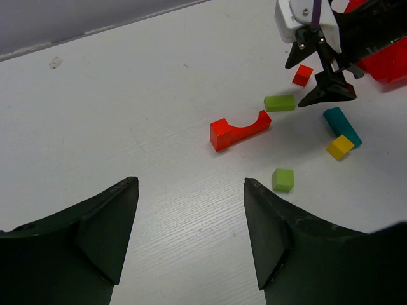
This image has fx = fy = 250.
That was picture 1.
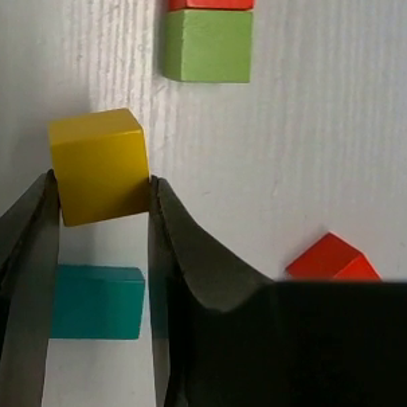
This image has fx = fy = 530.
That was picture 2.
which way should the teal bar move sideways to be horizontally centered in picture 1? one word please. left
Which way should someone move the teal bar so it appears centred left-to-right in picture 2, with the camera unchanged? right
